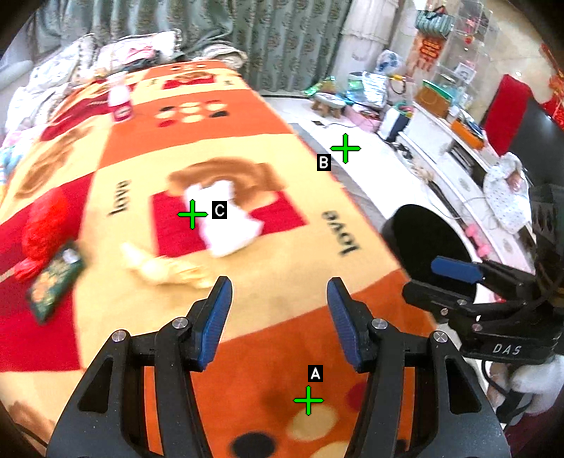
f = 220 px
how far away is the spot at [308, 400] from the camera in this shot 126 mm.
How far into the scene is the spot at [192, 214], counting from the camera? 211 mm.
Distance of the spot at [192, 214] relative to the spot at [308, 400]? 201 mm.
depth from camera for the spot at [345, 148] 1359 mm.
